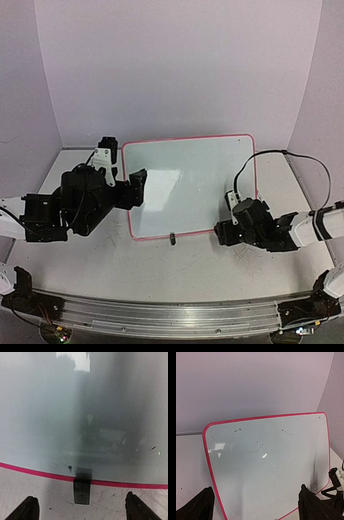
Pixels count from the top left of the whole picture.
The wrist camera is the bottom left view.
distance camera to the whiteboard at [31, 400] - 96 millimetres
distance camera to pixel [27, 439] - 122 millimetres
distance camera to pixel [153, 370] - 73 millimetres
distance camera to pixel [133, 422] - 99 millimetres
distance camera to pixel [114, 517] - 142 millimetres
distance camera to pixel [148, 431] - 102 millimetres
